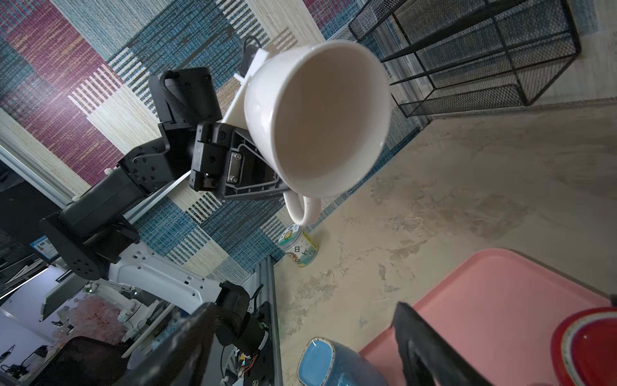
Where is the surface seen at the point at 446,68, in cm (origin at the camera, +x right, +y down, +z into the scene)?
(37.0, -29.6, 56.5)

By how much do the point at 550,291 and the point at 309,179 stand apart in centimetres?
30.8

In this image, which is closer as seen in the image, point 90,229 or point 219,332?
point 90,229

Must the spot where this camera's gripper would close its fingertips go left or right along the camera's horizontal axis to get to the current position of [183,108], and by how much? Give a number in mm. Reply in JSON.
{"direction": "left", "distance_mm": 140}

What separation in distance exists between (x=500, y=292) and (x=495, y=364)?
7.8 centimetres

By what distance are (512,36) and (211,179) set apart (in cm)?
61.7

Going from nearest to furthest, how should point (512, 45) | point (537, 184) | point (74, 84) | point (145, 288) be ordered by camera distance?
point (537, 184) → point (145, 288) → point (512, 45) → point (74, 84)

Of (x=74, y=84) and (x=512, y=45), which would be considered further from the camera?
(x=74, y=84)

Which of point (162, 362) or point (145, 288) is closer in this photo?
point (162, 362)

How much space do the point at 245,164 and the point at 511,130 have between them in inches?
22.04

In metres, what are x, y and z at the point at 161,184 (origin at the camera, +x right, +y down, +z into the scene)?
(-0.187, -0.007, 0.282)

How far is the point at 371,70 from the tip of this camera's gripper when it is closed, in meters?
0.125

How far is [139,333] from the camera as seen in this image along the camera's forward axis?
1.082 metres

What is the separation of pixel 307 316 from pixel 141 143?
640mm

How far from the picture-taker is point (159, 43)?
23.39 inches

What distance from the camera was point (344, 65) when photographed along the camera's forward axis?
0.127 metres

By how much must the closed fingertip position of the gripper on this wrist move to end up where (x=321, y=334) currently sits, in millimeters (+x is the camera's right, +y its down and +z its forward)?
(32, 200, 309)

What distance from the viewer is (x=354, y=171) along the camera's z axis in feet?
0.472

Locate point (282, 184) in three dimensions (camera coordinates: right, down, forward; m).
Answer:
(-0.019, -0.004, 0.189)

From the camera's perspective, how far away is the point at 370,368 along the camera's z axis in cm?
26.5

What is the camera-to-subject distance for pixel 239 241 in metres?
0.765

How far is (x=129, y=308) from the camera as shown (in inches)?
43.98

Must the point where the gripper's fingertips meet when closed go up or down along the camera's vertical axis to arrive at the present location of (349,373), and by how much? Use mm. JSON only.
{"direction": "down", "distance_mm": 135}

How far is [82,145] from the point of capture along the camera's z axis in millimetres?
609

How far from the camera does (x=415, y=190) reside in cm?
52.0

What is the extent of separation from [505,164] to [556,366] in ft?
1.193

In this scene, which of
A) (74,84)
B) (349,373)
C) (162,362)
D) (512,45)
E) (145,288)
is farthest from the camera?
(74,84)
